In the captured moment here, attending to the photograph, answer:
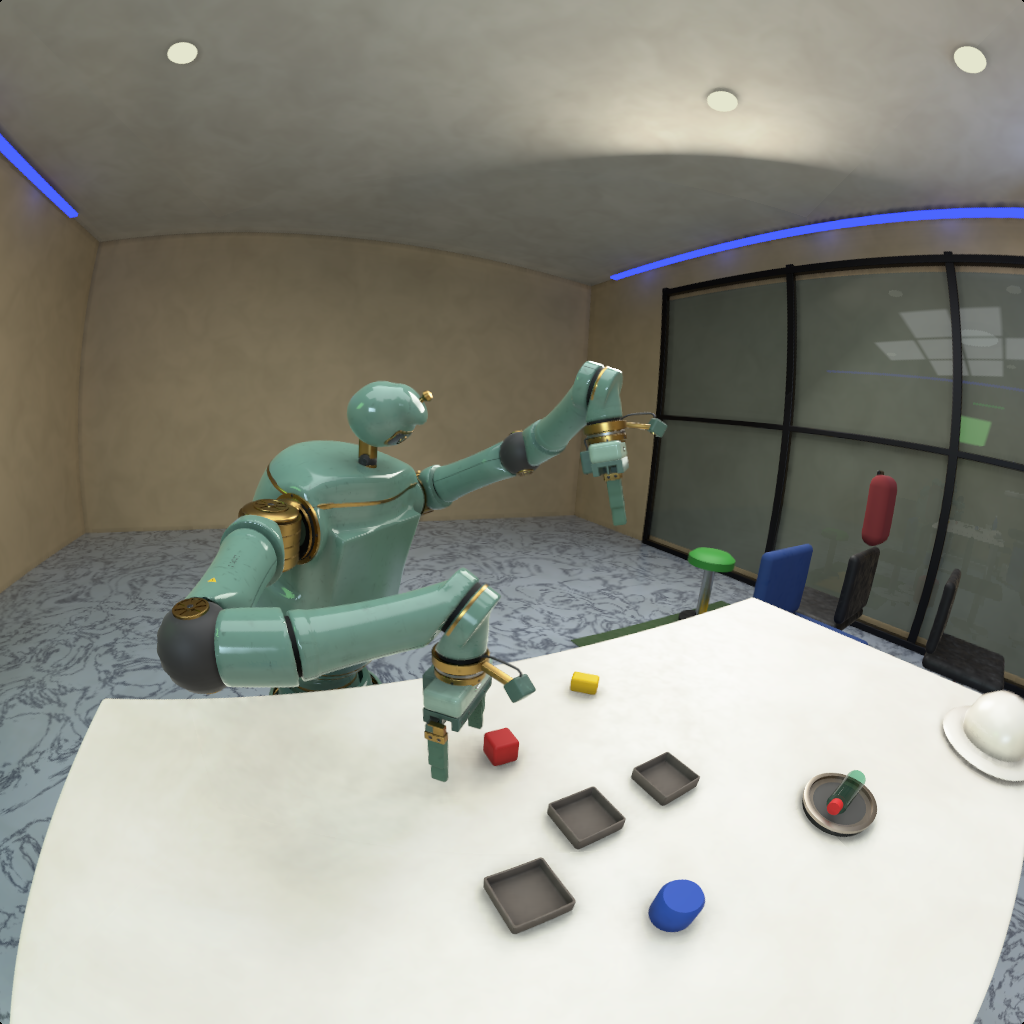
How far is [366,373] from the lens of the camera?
14.673ft

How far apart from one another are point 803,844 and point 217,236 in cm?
574.3

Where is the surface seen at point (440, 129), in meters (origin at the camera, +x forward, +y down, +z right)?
(2.135, -2.607, -0.487)

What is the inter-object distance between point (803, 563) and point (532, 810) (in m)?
1.835

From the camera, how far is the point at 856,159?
1502 mm

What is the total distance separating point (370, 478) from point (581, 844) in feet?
2.199

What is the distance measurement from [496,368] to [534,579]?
9.450 ft

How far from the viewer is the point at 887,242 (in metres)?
2.032

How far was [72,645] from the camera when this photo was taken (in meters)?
1.483

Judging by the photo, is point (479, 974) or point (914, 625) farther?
point (914, 625)

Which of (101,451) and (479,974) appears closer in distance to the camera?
(479,974)

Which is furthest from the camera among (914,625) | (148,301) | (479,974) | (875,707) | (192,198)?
(148,301)

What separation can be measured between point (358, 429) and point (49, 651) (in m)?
2.566

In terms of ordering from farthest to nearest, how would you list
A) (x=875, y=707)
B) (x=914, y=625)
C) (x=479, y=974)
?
(x=914, y=625) → (x=875, y=707) → (x=479, y=974)

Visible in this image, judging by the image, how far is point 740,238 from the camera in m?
3.217

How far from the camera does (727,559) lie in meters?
2.514

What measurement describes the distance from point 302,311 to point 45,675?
4104 millimetres

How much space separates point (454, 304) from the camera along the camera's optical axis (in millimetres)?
4736

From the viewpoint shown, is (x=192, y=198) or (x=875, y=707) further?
(x=192, y=198)

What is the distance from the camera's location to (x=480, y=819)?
1.456ft

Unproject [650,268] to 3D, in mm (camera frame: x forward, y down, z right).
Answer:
(4380, -2851, 1622)

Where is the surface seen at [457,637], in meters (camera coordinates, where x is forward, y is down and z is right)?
(0.451, 0.134, -0.058)

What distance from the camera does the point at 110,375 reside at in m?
3.083
